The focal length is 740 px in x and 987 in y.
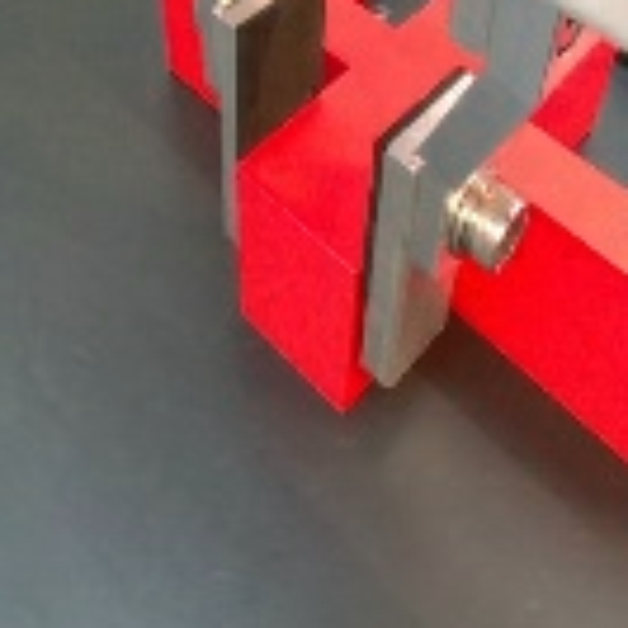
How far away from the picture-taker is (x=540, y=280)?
5.65 inches

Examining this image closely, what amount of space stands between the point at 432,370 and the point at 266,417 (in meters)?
0.036

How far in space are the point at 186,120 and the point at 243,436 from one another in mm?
77

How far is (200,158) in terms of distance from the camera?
0.613 feet

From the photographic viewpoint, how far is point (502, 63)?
0.108 metres

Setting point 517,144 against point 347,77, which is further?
point 347,77

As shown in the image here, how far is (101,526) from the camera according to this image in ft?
0.432

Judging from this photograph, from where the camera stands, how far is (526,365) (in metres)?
0.155

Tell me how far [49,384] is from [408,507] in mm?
74

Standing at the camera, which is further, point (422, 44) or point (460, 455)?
point (422, 44)

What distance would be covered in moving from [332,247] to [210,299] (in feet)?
0.116

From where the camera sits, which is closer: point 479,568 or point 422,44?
point 479,568

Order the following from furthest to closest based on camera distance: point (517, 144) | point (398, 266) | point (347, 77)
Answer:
point (347, 77) > point (517, 144) > point (398, 266)

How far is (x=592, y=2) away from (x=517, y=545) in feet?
0.277

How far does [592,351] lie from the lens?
14.1 centimetres

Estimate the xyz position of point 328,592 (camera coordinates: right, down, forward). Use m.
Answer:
(0.003, 0.037, 0.128)

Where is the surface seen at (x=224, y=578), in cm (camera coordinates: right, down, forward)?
(-1.6, 3.5, 12.8)

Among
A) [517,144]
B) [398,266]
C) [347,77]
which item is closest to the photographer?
[398,266]

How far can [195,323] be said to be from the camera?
0.520ft

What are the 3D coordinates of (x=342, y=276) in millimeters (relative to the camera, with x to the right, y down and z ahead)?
(5, -5, 139)

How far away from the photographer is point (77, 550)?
0.129 m

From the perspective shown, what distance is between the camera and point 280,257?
151mm

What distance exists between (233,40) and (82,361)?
57mm
